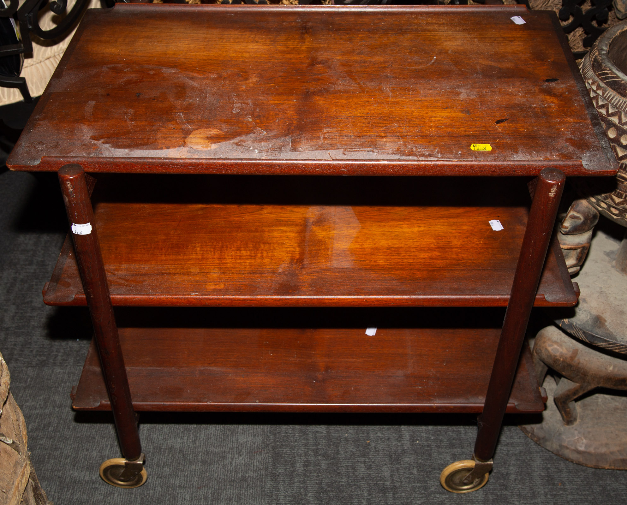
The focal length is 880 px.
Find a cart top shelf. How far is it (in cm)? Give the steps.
Location: (314, 91)
Endpoints: (43, 96), (587, 96)
Span in the image = 587 − 43 = 544 px
Actual span ≈ 75.1 cm
Depth = focal length × actual span ÷ span in the image = 880 × 75.1 ÷ 544 = 121.5 cm
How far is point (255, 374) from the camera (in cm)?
147.3
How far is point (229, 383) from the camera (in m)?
1.458
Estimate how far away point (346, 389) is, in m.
1.448
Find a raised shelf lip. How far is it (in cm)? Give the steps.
Location: (327, 165)
Endpoints: (11, 165), (617, 169)
Span in the image = √((617 − 11)² + (169 − 165)²) = 606 px
Actual span ≈ 77.1 cm
Depth = focal length × actual span ÷ span in the image = 880 × 77.1 ÷ 606 = 112.0 cm
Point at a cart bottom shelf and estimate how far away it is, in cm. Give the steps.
Location: (310, 373)
Endpoints: (84, 369), (532, 373)
Span in the image = √((532 − 84)² + (373 − 369)²) = 448 px
Actual span ≈ 74.9 cm
Depth = focal length × actual span ÷ span in the image = 880 × 74.9 ÷ 448 = 147.1 cm
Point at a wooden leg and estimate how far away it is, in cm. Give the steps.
Location: (101, 315)
Endpoints: (68, 165), (134, 480)
Span in the image = √((134 − 68)² + (480 − 165)²) = 322 px
Actual span ≈ 45.1 cm
Depth = focal length × actual span ÷ span in the image = 880 × 45.1 ÷ 322 = 123.3 cm
